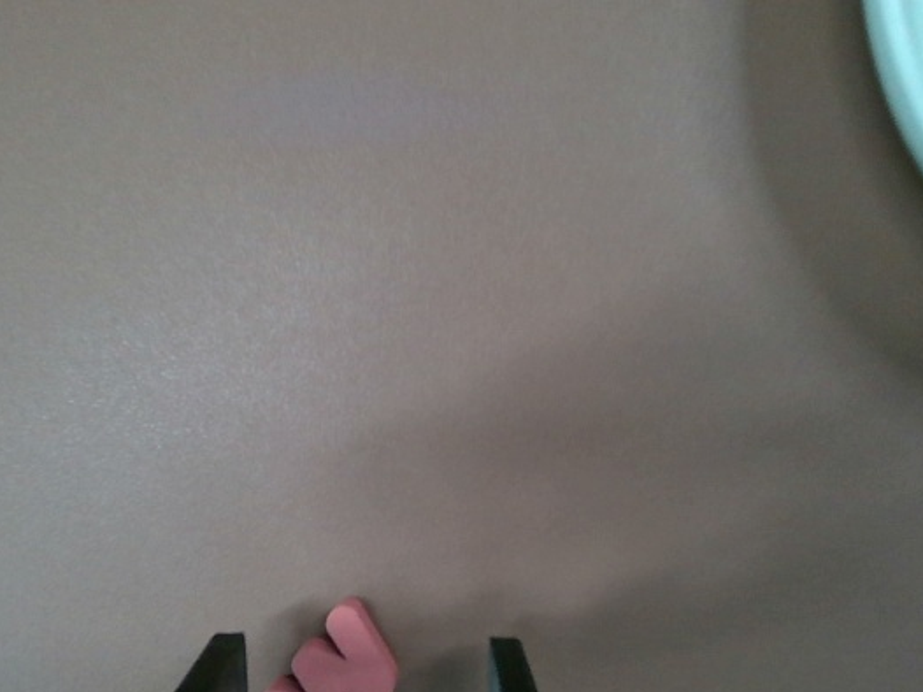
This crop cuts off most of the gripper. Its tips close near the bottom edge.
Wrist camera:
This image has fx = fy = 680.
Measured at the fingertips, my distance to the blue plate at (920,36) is 7.1 in.
